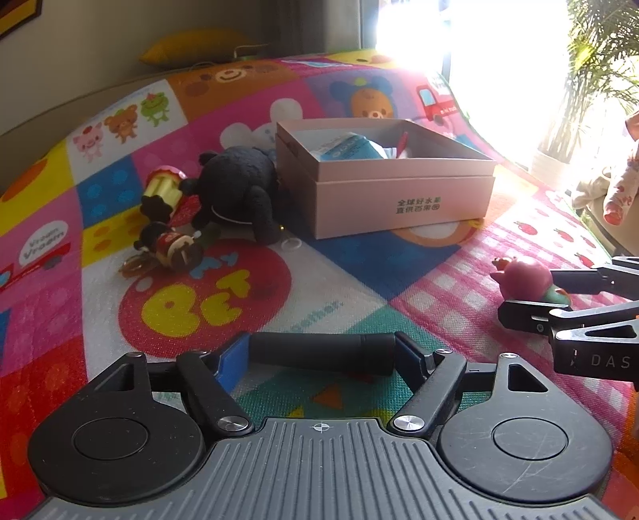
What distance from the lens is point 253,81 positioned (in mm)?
401

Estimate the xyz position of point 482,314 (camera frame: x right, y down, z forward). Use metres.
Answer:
(0.112, 0.036, 0.183)

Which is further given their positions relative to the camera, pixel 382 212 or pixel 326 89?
pixel 326 89

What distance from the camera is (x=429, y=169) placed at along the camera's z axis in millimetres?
243

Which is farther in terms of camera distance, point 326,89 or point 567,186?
point 567,186

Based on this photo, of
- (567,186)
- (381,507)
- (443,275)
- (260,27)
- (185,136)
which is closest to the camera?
(381,507)

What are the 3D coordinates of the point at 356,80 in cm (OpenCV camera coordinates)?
(6.2, -31.4, 44.5)

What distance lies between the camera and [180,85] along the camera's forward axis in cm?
37.5

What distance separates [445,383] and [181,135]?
1.423 feet

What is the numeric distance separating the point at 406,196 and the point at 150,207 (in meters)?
0.25

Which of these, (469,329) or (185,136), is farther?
(185,136)

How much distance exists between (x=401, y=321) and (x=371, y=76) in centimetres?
46.3

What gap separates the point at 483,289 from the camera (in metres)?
0.20

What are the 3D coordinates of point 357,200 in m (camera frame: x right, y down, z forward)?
(0.030, -0.051, 0.241)

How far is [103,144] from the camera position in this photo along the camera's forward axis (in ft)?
1.08

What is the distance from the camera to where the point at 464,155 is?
0.30m

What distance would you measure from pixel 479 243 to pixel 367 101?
12.98 inches

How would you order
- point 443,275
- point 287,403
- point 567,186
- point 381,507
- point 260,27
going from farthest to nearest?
point 567,186, point 260,27, point 443,275, point 287,403, point 381,507

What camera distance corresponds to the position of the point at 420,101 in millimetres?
497

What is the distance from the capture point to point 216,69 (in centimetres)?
40.7

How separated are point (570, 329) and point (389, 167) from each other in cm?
18.0

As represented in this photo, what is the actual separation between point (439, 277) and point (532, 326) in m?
0.09

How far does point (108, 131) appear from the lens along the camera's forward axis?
1.090 feet
